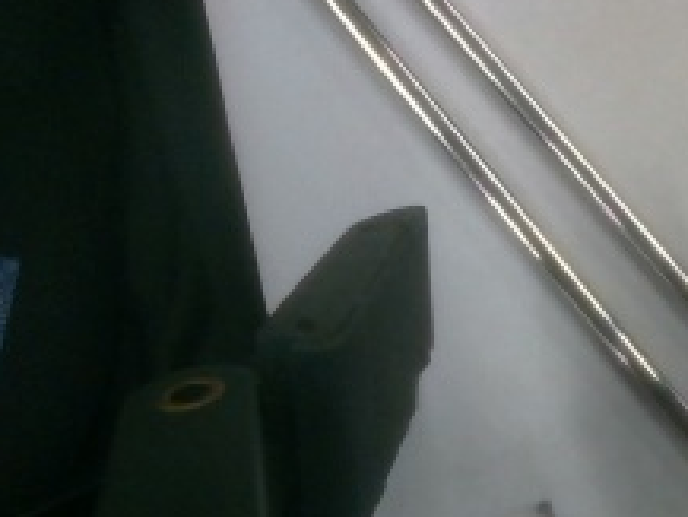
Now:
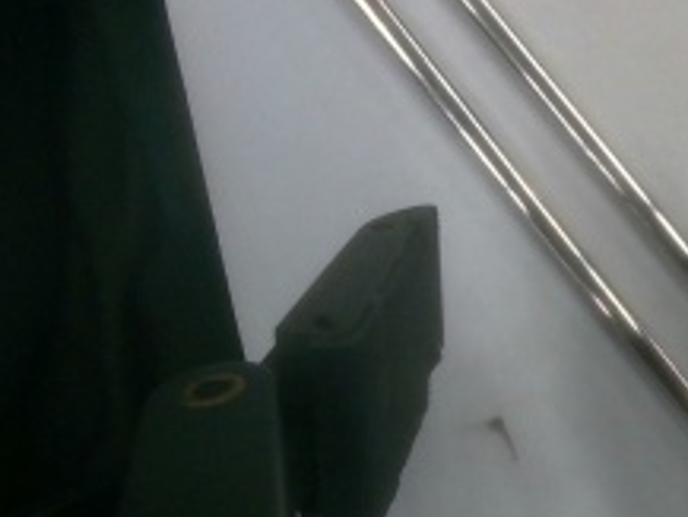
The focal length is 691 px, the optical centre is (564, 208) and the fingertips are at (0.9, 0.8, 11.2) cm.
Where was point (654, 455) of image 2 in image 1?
[684, 515]
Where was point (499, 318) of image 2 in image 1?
[544, 402]
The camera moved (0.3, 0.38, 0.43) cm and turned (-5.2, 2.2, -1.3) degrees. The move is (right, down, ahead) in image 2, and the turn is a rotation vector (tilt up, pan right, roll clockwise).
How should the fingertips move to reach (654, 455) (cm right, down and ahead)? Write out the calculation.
Same point in image 1: (684, 515)
Lens distortion: too large to triangulate
Depth ~ 13.8 cm
Right of the camera = (x - centre x) * depth / focal length = (654 - 564) * 13.8 / 691 = 1.8 cm
Down from the camera = (y - centre y) * depth / focal length = (455 - 208) * 13.8 / 691 = 4.9 cm
Offset = (right, down, depth) - fingertips = (1.8, 4.9, 13.8) - (0.9, 0.8, 11.2) = (0.9, 4.1, 2.6) cm
Between the fingers? no
